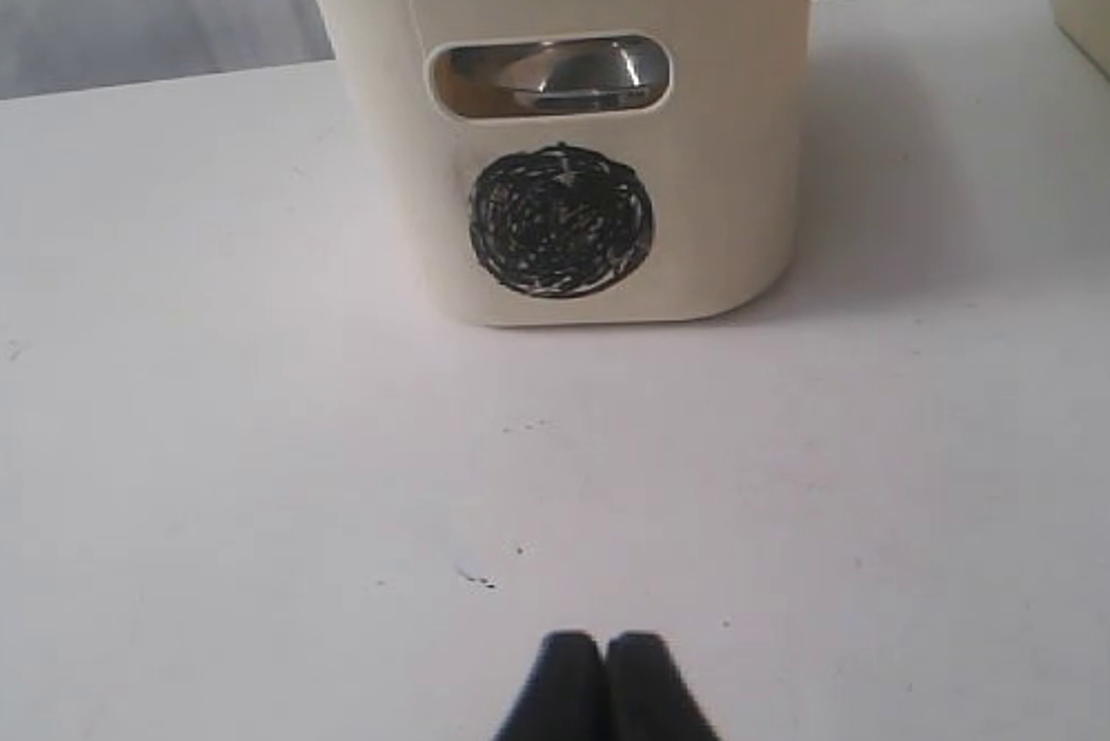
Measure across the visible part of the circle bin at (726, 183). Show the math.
Actual size: about 15.1 cm
Edge pixels: (374, 132), (799, 132)
Size in pixels = 799 - 374 = 425 px
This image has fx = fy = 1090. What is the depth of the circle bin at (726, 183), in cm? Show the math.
Distance from the camera = focal length * actual size / size in pixels = 1090 * 15.1 / 425 = 38.7 cm
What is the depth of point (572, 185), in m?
0.381
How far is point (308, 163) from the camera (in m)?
0.579
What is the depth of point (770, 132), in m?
0.381
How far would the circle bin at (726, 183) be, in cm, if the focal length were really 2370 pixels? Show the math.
Distance from the camera = focal length * actual size / size in pixels = 2370 * 15.1 / 425 = 84.2 cm
